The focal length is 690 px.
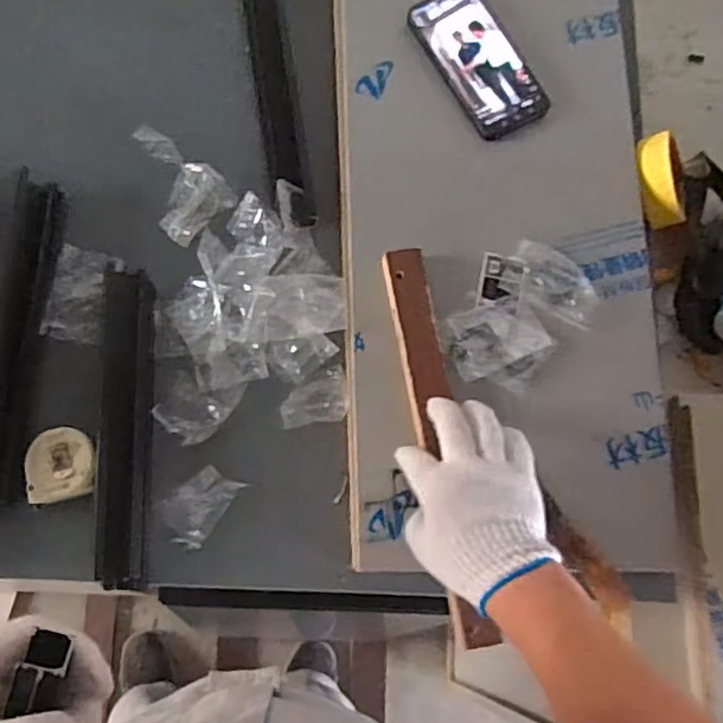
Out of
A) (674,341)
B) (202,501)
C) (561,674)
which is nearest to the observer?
(561,674)

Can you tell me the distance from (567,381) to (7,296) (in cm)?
52.2

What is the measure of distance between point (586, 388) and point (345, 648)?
2.767ft

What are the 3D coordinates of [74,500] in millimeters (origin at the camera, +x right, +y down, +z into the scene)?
(-264, 127, 592)

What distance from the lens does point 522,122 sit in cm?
75.1

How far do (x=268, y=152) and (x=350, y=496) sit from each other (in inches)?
14.19

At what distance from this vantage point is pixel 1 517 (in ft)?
1.888

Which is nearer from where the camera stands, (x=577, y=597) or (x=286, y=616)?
(x=577, y=597)

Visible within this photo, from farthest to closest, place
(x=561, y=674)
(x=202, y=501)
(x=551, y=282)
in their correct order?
(x=551, y=282), (x=202, y=501), (x=561, y=674)

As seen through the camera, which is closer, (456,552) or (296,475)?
(456,552)

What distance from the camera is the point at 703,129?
0.882m

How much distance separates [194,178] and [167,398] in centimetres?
22.9

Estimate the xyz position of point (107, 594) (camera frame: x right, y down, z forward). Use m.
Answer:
(-0.495, 0.452, 1.241)

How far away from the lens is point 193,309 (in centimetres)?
67.1

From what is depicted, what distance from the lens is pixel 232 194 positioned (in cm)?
72.8

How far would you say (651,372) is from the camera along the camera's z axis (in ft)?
2.258

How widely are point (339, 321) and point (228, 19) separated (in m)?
0.365

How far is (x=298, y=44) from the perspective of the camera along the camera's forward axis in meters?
0.785

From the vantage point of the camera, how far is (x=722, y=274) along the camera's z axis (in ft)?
2.746

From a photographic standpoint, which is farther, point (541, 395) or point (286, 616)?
point (286, 616)

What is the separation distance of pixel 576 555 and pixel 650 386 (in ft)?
0.588

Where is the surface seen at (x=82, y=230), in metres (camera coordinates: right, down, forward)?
(-0.297, -0.135, 0.721)

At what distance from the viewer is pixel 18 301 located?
631 mm
